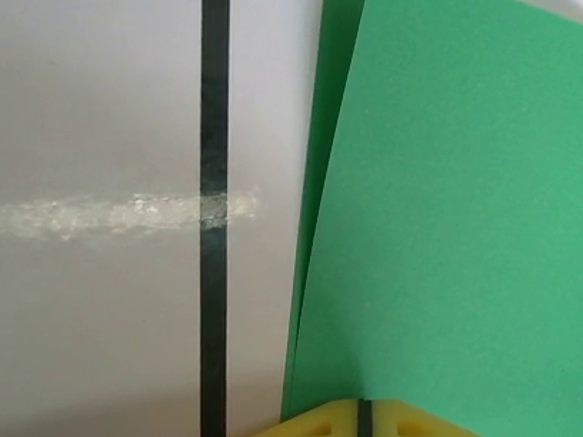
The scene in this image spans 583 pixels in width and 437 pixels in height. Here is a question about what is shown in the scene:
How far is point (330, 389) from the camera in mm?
88

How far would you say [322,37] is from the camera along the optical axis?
8.2 centimetres

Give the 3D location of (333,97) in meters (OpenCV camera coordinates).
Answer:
(0.006, -0.018, 0.084)

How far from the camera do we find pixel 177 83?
0.07 m

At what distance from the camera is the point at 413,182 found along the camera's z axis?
0.09 m

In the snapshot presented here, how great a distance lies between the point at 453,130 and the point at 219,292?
0.158ft

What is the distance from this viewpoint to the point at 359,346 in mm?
90

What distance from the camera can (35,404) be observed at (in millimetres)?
65

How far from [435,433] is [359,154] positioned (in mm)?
42

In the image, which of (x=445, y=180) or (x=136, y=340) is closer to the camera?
(x=136, y=340)

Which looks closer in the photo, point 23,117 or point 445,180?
point 23,117

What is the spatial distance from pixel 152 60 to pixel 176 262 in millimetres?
25

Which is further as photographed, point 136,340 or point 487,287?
point 487,287

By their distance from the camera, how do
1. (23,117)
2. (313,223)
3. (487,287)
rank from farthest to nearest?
(487,287) → (313,223) → (23,117)

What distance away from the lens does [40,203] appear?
0.209ft

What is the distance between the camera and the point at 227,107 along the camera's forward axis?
0.245ft

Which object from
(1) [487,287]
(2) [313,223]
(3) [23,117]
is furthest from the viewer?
(1) [487,287]

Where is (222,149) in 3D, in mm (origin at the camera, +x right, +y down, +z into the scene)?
(-9, -9, 75)

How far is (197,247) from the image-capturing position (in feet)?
0.24

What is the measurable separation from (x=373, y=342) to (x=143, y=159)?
0.05 metres

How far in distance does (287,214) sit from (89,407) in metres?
0.04

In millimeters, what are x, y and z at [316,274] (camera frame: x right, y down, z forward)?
(4, 8, 84)

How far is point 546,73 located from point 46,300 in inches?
3.71
